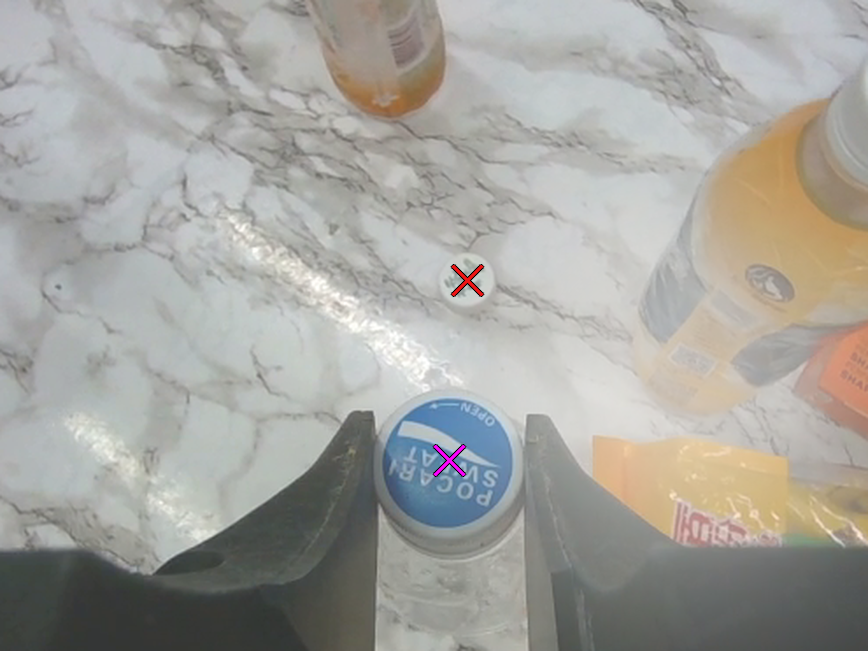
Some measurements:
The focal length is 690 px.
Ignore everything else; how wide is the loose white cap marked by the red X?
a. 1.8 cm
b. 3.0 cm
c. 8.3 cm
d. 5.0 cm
b.
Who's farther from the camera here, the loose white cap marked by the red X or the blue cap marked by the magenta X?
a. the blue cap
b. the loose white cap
b.
